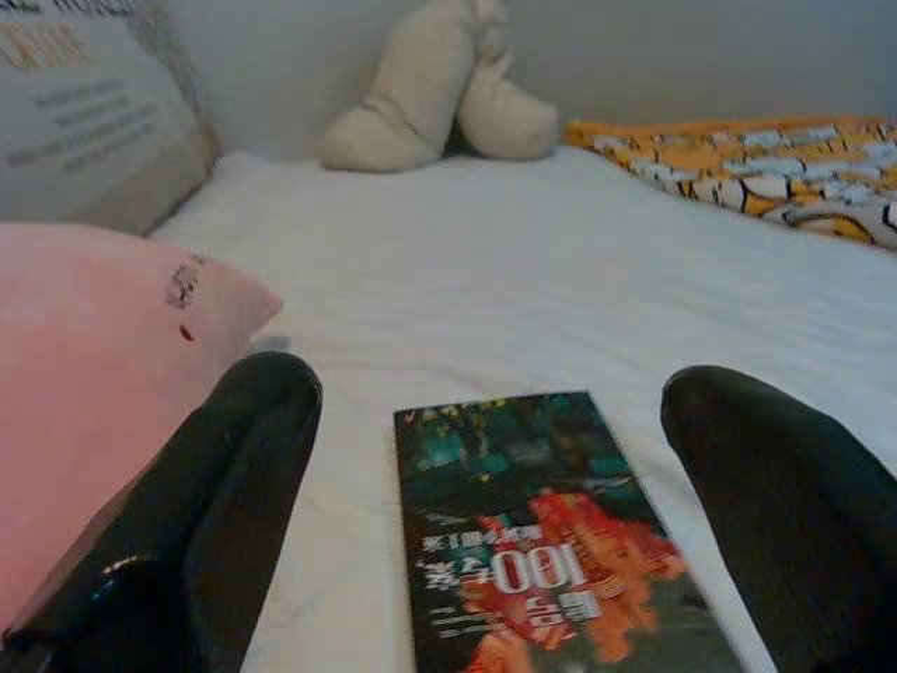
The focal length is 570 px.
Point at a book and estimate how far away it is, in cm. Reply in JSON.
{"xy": [538, 540], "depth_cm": 30.3}
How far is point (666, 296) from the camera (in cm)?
58.4
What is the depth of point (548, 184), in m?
0.954
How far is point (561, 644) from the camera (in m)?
0.256
